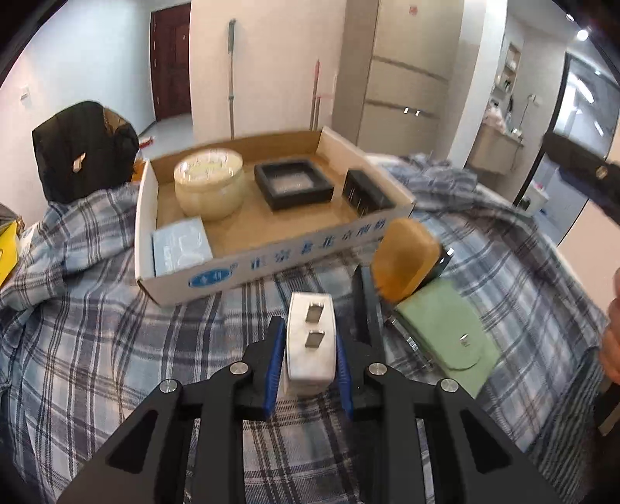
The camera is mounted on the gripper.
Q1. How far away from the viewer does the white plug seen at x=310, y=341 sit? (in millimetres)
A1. 106 mm

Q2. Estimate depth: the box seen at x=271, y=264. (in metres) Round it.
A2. 0.17 m

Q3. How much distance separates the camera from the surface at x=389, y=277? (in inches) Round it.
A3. 7 in

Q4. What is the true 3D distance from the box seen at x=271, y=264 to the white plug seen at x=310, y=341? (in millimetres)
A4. 80 mm

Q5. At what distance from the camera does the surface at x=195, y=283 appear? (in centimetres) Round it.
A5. 15 cm

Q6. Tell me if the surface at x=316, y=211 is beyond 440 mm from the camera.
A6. no

